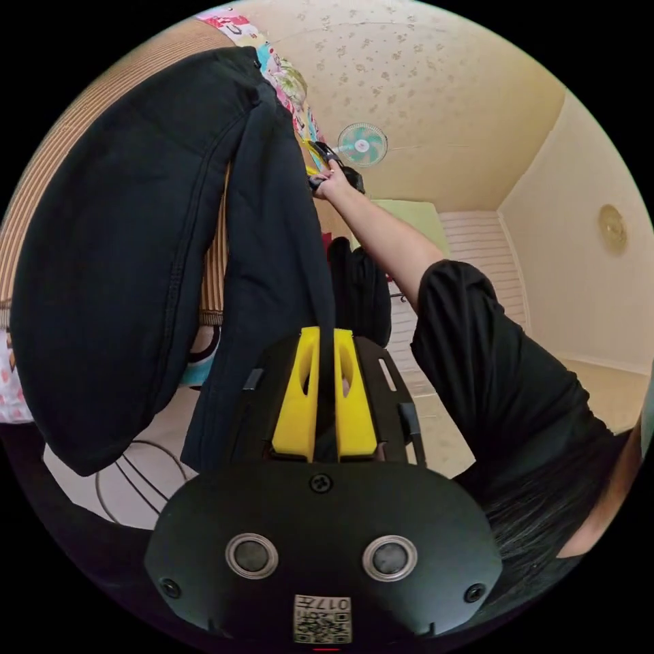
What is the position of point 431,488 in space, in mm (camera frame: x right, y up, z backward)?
(30, -47, -42)

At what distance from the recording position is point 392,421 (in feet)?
0.229

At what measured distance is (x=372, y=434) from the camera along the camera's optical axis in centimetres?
6.6

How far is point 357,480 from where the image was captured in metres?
0.047

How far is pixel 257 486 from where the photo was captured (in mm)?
44

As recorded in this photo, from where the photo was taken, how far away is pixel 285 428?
67 millimetres

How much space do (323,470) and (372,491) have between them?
0.052 ft

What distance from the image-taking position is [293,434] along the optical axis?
65mm

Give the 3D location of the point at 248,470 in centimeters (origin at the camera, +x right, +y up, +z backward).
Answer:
(-2.5, -4.2, -4.7)

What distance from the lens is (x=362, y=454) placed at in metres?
0.060

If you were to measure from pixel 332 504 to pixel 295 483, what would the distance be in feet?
0.041

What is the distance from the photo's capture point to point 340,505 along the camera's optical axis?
1.59 inches

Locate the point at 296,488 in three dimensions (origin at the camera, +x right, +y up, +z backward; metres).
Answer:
(-0.010, -0.044, -0.044)

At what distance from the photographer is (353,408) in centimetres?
7.6
